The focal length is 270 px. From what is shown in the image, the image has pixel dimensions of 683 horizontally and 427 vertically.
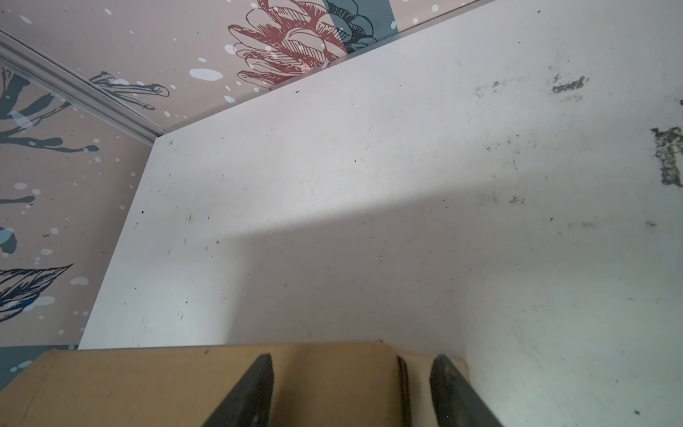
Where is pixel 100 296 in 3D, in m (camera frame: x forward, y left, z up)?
(0.539, 0.464, -0.150)

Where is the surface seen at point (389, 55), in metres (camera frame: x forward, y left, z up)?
(0.371, -0.067, 0.203)

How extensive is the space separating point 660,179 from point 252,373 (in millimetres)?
293

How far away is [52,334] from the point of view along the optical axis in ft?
1.764

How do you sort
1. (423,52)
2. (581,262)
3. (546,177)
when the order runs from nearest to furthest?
(581,262), (546,177), (423,52)

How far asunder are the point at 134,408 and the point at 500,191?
0.928 ft

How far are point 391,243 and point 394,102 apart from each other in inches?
6.79

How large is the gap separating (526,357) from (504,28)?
0.313 metres

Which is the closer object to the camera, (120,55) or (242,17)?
(242,17)

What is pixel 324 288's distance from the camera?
300 millimetres

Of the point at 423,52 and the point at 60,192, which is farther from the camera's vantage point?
the point at 60,192

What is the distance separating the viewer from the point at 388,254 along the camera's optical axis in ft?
0.904

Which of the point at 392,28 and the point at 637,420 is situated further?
the point at 392,28

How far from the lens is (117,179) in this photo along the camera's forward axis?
646 millimetres

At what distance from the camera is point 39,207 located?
0.538 metres

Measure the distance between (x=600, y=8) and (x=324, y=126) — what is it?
1.033 feet

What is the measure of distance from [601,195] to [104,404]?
1.111ft

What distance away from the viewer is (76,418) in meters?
0.132

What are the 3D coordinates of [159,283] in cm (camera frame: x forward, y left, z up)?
(45.6, 29.9, -10.8)

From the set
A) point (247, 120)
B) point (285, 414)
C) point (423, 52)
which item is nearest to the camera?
point (285, 414)

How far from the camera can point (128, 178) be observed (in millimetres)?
665

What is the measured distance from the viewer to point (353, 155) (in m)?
0.342

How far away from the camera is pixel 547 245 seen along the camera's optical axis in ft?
0.690
